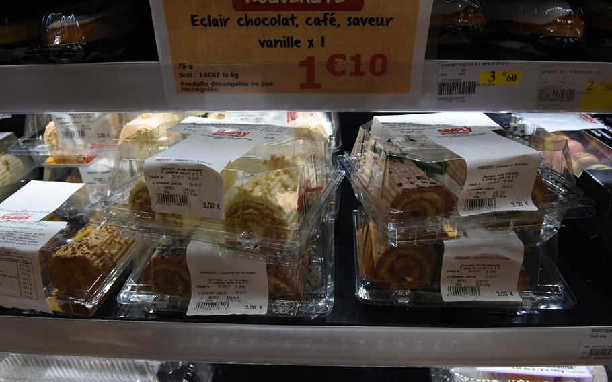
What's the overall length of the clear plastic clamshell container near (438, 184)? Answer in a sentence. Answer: I'd put the clear plastic clamshell container near (438, 184) at 8.0 inches.
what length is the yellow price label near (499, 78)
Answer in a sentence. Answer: It comes to about 1.2 inches.
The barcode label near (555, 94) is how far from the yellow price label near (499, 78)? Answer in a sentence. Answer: It comes to 1.8 inches.
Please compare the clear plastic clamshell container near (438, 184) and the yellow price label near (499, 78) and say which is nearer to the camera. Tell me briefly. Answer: Should be the yellow price label.
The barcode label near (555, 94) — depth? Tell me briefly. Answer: 15.9 inches, roughly.
